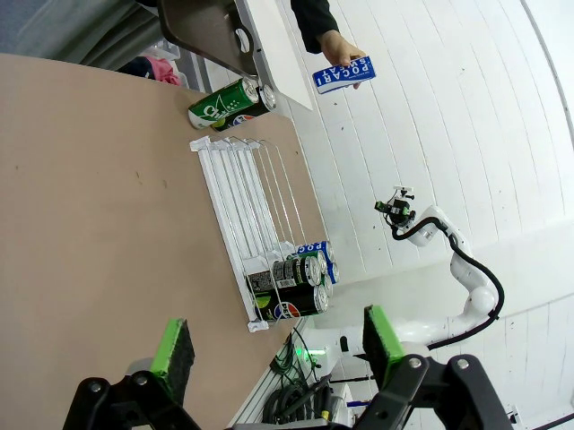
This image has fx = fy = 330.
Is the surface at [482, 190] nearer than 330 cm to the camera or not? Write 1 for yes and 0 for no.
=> 1
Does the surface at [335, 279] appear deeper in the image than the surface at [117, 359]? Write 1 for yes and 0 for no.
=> 1
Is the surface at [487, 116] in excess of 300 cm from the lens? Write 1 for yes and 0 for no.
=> 0
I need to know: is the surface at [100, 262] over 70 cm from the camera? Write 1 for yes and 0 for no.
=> 0
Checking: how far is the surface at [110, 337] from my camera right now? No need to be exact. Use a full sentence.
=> Seen from the camera, the surface at [110, 337] lies at a depth of 32 cm.
